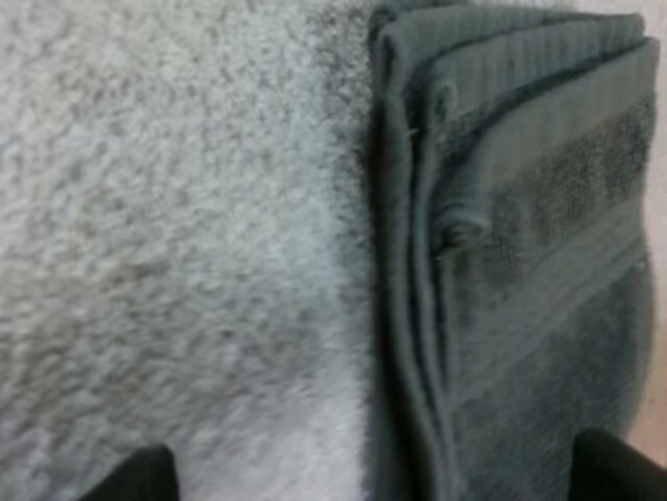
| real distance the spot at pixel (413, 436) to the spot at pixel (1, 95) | 90 millimetres |
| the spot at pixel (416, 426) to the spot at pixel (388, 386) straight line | 12 millimetres |
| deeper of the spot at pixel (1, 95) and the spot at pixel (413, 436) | The spot at pixel (413, 436) |
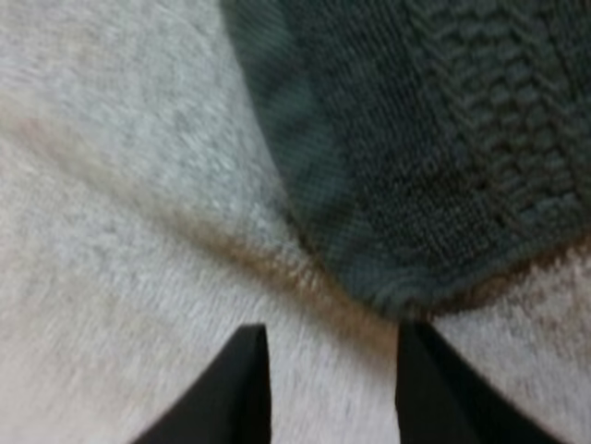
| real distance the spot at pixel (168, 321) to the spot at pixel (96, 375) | 34 millimetres |
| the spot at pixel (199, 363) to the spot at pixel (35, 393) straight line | 65 millimetres |
